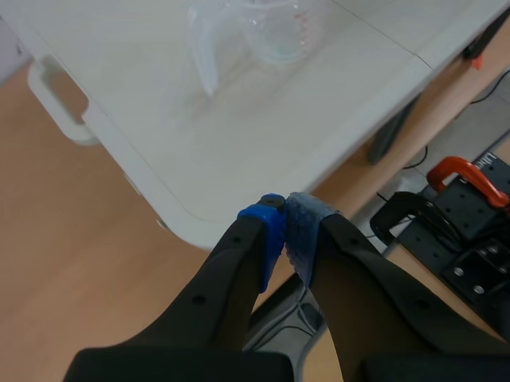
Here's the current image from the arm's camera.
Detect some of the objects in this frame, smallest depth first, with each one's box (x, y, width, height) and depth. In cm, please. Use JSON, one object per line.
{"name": "clear plastic measuring cup", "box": [188, 0, 140, 96], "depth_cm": 29.6}
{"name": "orange clamp", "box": [426, 157, 84, 52], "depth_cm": 43.1}

